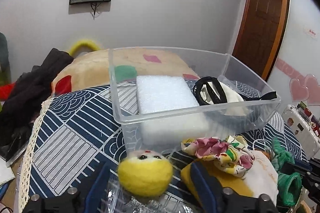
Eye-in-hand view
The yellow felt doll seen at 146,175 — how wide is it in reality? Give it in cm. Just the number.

4.2

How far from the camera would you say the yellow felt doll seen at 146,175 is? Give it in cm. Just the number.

9.8

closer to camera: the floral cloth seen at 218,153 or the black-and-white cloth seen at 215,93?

floral cloth

